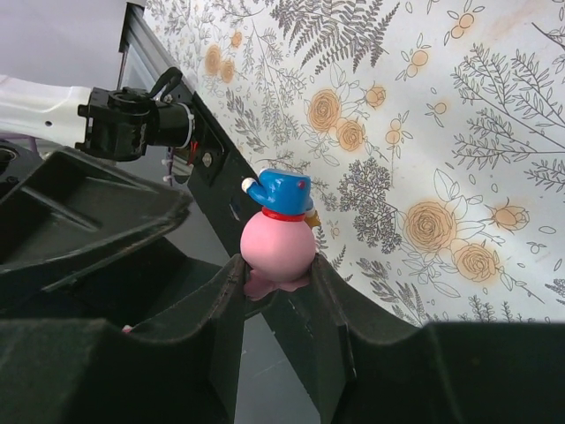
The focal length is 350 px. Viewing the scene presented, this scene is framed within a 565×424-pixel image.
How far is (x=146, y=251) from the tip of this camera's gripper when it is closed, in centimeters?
8.4

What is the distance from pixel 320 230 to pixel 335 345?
0.282 meters

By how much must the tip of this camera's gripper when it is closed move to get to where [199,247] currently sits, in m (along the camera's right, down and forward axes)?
(-0.126, 0.029, 0.379)

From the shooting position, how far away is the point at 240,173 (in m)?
0.442

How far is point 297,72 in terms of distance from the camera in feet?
1.160

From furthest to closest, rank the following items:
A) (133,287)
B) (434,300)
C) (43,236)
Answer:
(434,300) > (133,287) > (43,236)

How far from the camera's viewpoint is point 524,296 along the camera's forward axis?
22.4cm

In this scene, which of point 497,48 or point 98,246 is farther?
point 497,48

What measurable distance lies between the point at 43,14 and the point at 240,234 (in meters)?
0.519

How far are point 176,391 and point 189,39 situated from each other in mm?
547

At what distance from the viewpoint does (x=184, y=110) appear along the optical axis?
1.585 ft

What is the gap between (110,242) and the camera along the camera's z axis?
11.6 cm

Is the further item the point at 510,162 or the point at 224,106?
the point at 224,106

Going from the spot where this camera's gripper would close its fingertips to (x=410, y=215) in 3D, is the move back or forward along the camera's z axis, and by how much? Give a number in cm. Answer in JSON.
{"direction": "forward", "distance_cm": 12.8}

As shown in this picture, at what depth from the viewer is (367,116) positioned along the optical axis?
298mm

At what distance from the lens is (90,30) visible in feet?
2.077

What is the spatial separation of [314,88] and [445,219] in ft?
0.576

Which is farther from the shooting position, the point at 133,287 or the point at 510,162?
the point at 510,162

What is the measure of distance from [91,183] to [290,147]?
0.246 m

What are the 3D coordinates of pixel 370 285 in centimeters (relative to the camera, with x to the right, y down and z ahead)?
(7.8, 6.3, 31.1)

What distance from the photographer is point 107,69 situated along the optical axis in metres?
0.698

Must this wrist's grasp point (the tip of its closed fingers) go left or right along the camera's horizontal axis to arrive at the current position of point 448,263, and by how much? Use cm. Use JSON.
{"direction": "right", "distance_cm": 12.6}

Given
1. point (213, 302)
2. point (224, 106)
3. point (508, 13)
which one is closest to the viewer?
point (213, 302)

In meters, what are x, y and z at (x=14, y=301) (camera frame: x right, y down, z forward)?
(-0.099, 0.032, 0.126)

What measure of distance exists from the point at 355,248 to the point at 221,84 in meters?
0.284

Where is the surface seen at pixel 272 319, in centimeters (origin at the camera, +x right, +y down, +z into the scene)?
(-1.3, 12.4, 41.5)

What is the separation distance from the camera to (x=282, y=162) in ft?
1.246
